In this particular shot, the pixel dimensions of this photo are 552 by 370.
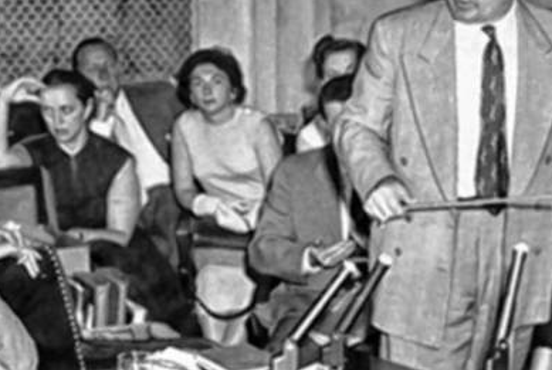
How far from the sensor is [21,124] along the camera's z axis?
22.6 feet

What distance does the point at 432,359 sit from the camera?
4339 mm

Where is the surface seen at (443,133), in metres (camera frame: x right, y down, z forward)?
(0.46, -0.14, 4.29)

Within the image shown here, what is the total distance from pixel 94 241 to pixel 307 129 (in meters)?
1.08

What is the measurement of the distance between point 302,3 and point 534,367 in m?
5.52

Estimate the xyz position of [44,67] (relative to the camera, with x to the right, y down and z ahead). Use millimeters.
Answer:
(-1134, -578, 7822)

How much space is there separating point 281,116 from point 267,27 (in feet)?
1.62

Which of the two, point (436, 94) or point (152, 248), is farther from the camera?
point (152, 248)

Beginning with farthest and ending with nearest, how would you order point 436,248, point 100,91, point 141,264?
point 100,91, point 141,264, point 436,248

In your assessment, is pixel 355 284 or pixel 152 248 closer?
pixel 355 284

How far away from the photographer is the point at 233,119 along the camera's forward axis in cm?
670

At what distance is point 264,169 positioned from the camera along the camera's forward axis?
6637 mm

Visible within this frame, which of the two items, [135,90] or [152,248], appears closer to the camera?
[152,248]

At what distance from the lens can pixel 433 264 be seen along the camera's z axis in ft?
14.1

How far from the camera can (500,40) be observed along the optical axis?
14.2 ft

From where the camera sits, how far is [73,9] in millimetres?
7887

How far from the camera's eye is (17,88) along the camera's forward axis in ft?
22.0

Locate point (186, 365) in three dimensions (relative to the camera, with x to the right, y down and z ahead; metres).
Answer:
(-0.20, 0.39, 3.48)

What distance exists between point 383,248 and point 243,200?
218 centimetres

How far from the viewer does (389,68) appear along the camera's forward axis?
4.33 metres

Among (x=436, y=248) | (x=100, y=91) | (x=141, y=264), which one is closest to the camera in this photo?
(x=436, y=248)

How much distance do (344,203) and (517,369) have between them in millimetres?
975

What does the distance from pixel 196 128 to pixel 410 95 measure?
250 centimetres
